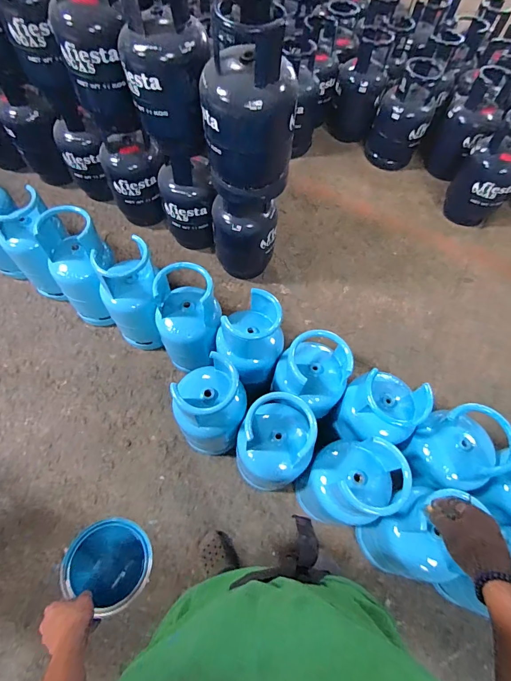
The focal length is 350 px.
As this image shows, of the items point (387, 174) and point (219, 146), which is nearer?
point (219, 146)

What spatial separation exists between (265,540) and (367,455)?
1.838 ft

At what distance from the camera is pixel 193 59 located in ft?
3.92

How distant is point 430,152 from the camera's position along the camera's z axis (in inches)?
86.30

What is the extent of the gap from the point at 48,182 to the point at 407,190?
7.189 feet

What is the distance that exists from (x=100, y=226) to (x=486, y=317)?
2.14 meters

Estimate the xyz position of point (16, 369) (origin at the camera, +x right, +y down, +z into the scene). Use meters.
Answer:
(-1.089, 0.134, 1.608)

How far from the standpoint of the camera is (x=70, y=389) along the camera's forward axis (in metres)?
1.56

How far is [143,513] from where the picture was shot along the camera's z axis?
1.36m

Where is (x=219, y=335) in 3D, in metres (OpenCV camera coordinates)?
(-0.133, -0.019, 1.300)

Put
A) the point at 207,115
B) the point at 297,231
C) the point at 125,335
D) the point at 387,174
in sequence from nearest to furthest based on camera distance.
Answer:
1. the point at 207,115
2. the point at 125,335
3. the point at 297,231
4. the point at 387,174

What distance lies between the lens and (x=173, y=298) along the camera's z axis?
4.319 feet

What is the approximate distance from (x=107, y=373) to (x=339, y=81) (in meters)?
2.20

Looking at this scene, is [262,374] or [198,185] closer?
[262,374]

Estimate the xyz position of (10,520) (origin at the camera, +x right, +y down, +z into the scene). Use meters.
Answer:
(-0.940, 0.693, 1.357)

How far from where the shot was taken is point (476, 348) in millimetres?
1731

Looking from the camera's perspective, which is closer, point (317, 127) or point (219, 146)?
point (219, 146)

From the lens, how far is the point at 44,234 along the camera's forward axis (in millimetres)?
1348

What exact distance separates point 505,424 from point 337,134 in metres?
2.09

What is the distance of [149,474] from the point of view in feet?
4.64

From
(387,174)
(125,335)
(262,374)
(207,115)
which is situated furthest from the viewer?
(387,174)

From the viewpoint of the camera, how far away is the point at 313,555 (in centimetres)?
49.3

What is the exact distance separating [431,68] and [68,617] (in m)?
2.69
